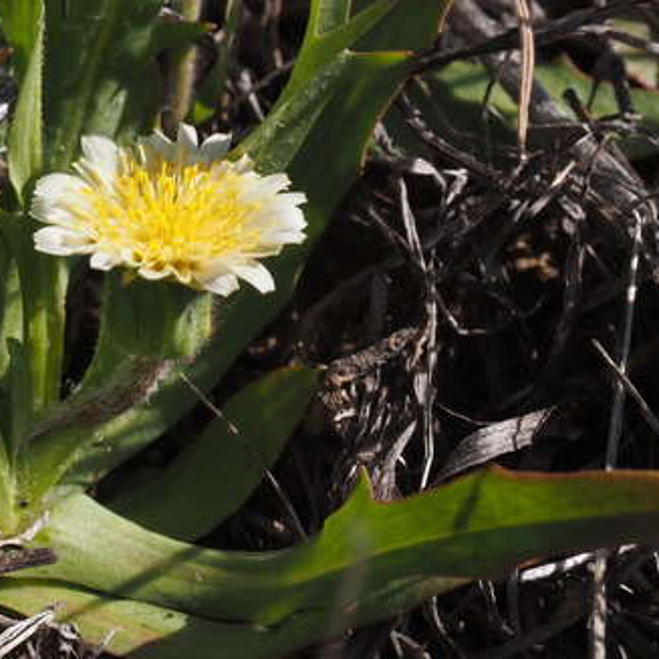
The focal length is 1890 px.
Operator: What distance separates the point at <220, 214> from the camera? Roughly is fine.
Robot: 19cm
Operator: Which sits in front relative to the camera, the point at <299, 486> or the yellow flower center at pixel <174, 214>?
Robot: The yellow flower center at pixel <174, 214>
Operator: Need depth of the point at <63, 472> from the camera. Roughly is fine.
Robot: 21cm
